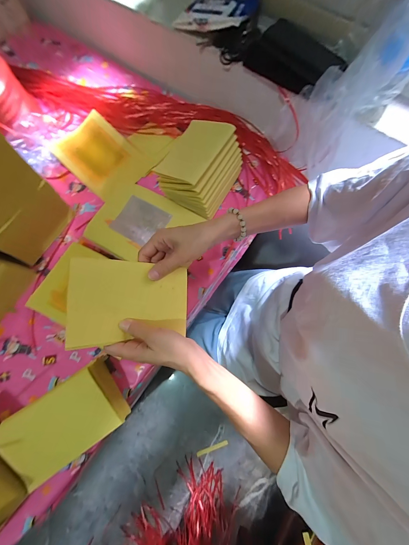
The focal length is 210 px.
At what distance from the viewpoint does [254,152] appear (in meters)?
0.544

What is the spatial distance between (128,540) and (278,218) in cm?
141.6

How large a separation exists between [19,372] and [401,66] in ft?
2.843

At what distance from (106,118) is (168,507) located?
5.063 feet

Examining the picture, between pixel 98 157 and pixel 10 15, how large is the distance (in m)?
0.623

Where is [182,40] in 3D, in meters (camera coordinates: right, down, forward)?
(-0.051, -0.545, 0.520)

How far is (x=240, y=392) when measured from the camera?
295 mm

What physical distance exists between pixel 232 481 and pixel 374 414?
3.842 feet

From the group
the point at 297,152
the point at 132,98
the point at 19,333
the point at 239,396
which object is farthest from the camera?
the point at 132,98

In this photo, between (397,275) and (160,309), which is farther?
(160,309)

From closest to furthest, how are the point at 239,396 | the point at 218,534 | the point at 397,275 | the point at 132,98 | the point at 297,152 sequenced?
the point at 397,275 < the point at 239,396 < the point at 297,152 < the point at 132,98 < the point at 218,534

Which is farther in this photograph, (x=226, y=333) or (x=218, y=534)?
(x=218, y=534)

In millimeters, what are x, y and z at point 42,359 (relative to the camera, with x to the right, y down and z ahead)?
(-330, 180, 434)

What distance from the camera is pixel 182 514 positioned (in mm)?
892

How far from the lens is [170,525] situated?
888 millimetres

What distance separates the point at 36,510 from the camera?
35.7 centimetres

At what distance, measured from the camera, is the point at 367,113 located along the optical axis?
408 millimetres

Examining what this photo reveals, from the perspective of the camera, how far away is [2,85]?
1.698ft

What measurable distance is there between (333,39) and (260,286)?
53.3cm

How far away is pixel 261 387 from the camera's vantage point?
461 mm

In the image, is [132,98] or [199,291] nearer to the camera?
[199,291]

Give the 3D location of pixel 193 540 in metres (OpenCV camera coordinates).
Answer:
(-0.043, 1.077, 0.817)

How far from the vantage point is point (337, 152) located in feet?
1.528
